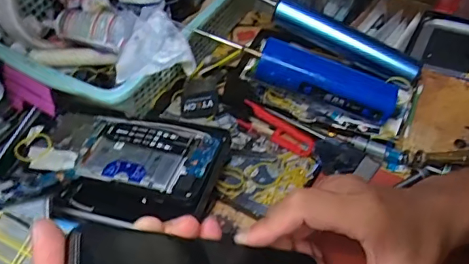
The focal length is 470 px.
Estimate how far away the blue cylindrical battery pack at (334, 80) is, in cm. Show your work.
Edges: (259, 57), (397, 108)
Physical size ≈ 13.7 cm
Apparent size = sqrt((397 - 259)^2 + (108 - 57)^2) = 147 px
Depth = focal length * physical size / apparent size = 470 * 13.7 / 147 = 43.8 cm
